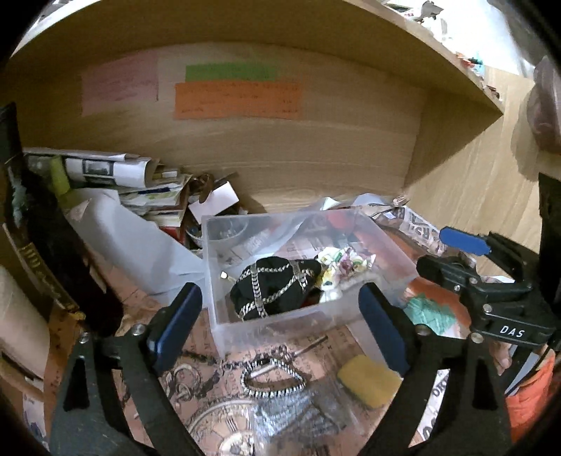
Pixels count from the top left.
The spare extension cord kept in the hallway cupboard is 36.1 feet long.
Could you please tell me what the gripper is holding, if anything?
The gripper doesn't appear to be holding anything.
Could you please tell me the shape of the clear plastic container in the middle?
Rectangular
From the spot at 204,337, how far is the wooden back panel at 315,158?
14 in
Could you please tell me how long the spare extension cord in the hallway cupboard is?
36.1 feet
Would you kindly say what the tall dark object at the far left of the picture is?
It looks like a dark glass bottle.
